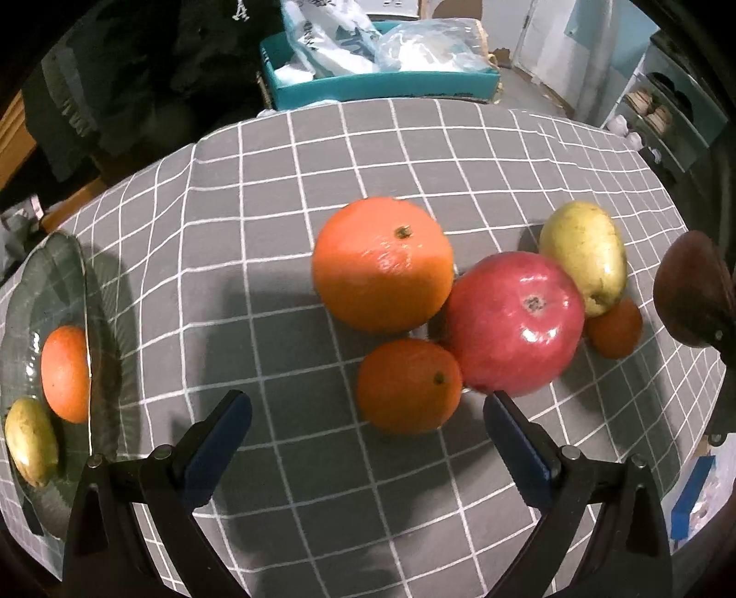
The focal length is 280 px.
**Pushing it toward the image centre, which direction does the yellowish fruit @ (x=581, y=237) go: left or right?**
left

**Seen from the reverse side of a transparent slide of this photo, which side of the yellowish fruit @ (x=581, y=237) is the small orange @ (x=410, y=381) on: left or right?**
right

